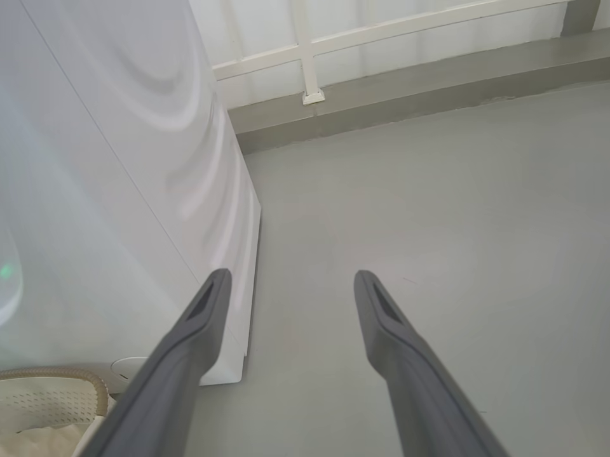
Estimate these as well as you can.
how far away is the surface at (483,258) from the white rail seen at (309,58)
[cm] Approximately 83.2 centimetres.
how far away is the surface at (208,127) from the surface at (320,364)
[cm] Approximately 42.0 centimetres.
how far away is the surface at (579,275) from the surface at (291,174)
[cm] Approximately 69.7 centimetres.
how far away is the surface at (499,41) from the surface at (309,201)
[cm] Approximately 93.0 centimetres.
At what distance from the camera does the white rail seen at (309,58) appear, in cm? 105.4 centimetres from the camera.
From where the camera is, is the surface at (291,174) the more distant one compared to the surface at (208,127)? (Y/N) Y
